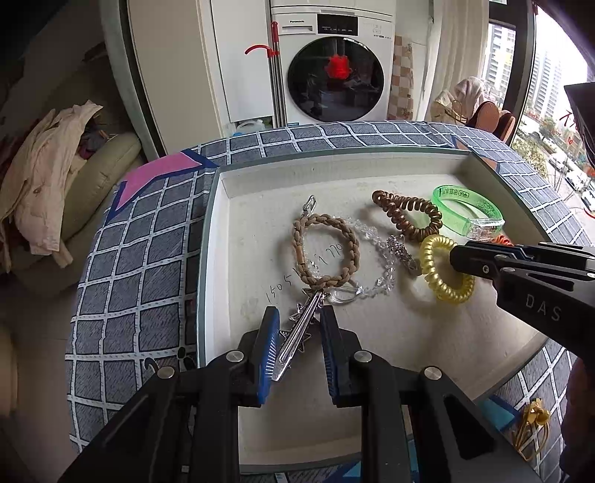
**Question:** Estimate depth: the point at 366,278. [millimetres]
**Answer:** Around 144 millimetres.

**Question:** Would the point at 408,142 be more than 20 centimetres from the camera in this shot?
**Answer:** yes

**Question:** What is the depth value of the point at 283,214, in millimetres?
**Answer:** Roughly 187 millimetres.

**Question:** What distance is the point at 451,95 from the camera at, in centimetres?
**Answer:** Depth: 66.8 centimetres.

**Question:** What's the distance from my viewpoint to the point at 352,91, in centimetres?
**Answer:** About 92.7 centimetres from the camera.

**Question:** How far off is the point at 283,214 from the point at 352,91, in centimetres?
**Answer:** roughly 111.9 centimetres

